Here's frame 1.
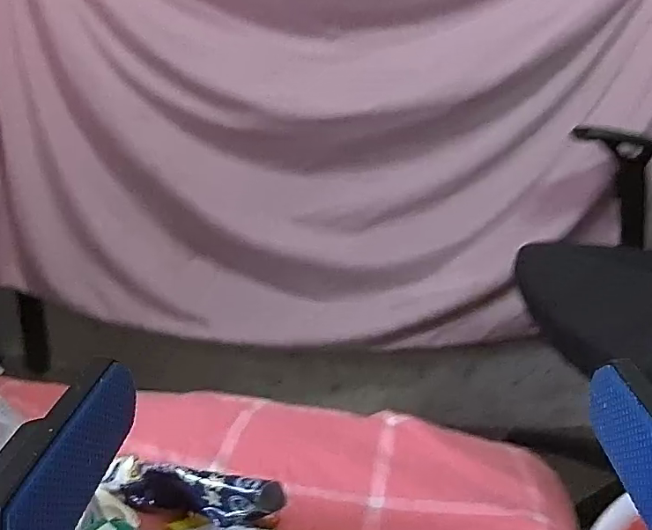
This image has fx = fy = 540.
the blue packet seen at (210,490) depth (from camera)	0.241 metres
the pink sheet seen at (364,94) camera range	1.007 metres
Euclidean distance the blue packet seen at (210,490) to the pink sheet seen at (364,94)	0.891 metres
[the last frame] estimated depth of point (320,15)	1.002 metres
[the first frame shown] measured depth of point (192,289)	1.146 metres
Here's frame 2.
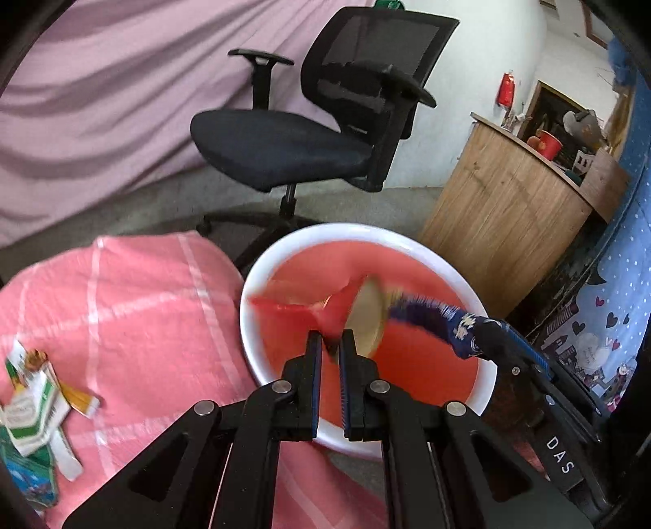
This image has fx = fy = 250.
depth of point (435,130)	1.499 metres
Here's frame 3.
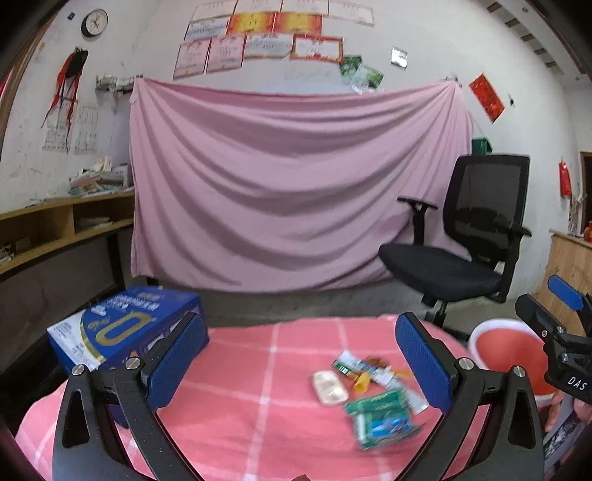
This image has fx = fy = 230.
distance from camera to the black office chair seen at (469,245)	0.837 metres
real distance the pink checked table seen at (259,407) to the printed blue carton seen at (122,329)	0.163 metres
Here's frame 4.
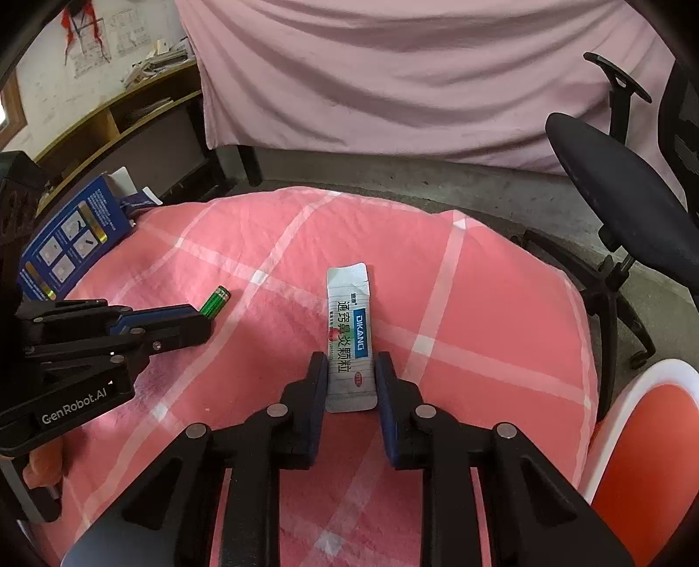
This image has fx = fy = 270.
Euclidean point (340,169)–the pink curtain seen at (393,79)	0.485 metres
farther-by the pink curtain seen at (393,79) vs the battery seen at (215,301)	0.449 metres
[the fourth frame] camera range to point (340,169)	1.040 metres
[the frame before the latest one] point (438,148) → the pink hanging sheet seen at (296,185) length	0.814 metres
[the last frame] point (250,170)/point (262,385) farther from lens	Point (250,170)
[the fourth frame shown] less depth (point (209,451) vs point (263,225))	Point (209,451)
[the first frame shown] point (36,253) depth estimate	1.147 metres
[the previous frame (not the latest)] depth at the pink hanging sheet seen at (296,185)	0.987 metres
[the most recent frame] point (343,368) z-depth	0.119 metres
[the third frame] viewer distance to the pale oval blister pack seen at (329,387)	0.218 metres
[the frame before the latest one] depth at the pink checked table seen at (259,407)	0.191 metres
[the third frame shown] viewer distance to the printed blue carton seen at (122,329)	0.170 metres
